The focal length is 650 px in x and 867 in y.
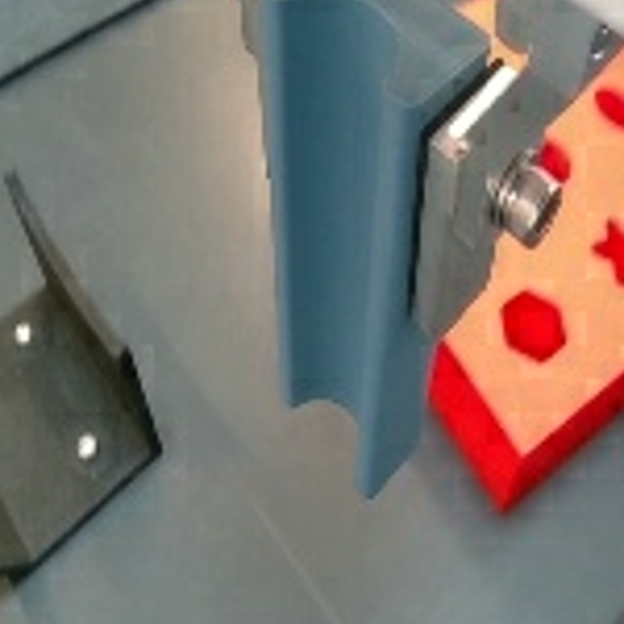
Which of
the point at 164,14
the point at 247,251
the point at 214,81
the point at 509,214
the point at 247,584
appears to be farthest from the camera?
the point at 164,14

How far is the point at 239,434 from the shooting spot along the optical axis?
365 mm

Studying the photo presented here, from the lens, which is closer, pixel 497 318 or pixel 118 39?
pixel 497 318

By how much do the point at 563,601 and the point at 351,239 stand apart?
0.24 metres

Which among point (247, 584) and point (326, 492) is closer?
point (247, 584)

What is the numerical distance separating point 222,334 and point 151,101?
17.8 centimetres

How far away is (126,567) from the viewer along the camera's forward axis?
33.1cm

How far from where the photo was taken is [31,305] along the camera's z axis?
402 millimetres

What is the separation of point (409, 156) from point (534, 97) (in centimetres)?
2.2

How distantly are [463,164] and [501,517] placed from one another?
263 mm

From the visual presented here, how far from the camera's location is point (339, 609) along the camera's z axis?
1.040ft

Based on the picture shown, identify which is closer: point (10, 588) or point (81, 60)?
point (10, 588)

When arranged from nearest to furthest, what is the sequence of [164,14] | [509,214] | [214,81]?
[509,214], [214,81], [164,14]

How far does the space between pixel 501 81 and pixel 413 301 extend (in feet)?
0.13

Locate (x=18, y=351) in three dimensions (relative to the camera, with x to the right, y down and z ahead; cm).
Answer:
(-17.1, 1.8, 38.6)

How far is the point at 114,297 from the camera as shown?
41.3cm

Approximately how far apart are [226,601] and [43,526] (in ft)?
0.33

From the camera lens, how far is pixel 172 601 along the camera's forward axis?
32.2 cm

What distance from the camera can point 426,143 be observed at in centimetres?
11.0

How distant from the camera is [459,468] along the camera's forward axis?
1.150ft

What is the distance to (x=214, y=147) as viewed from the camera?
0.47 meters

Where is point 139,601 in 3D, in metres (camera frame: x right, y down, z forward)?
(-0.086, 0.108, 0.322)

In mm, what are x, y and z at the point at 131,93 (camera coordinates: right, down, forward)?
(-137, -125, 506)
